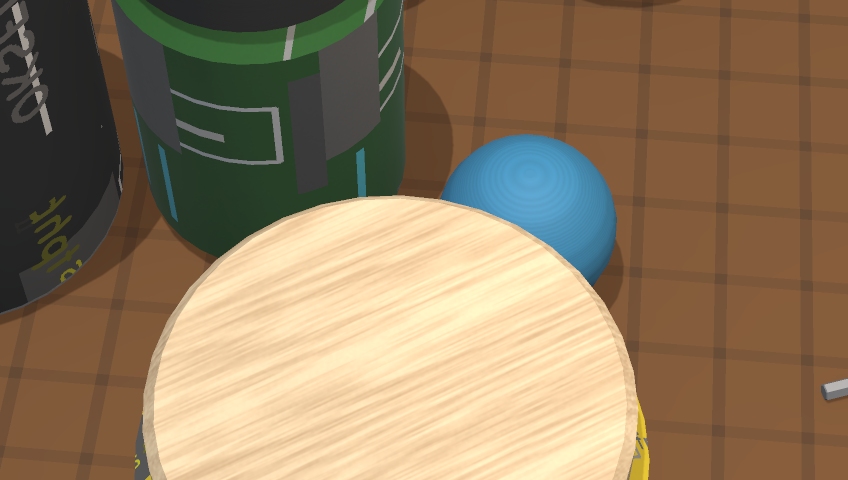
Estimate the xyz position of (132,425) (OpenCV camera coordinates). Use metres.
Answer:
(-0.064, 0.041, 0.442)

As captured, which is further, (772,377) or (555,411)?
(772,377)

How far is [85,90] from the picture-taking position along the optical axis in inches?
16.70

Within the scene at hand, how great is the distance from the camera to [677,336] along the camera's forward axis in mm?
454

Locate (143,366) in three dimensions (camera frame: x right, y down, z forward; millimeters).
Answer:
(-62, 28, 450)

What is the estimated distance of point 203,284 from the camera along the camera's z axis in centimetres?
33.6

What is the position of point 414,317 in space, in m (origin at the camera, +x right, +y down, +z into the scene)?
(-0.002, 0.013, 0.333)

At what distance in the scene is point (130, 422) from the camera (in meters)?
0.442

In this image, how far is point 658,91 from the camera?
0.490m

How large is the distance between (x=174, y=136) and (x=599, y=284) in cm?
10.5

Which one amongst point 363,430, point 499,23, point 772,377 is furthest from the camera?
point 499,23

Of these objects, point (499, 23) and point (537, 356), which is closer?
point (537, 356)

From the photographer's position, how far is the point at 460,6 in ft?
1.654

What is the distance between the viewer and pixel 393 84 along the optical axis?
43.0 cm

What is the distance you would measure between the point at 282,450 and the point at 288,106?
0.344ft

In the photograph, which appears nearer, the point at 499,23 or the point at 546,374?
the point at 546,374

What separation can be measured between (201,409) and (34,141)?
10.9 centimetres

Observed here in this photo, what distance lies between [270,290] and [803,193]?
181mm

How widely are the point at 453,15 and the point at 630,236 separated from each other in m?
0.077

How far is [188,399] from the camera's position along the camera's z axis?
32.5cm

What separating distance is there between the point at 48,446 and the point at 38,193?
0.056m

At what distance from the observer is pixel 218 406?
0.324 m

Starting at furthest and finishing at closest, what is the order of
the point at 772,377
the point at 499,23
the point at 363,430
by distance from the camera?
the point at 499,23, the point at 772,377, the point at 363,430
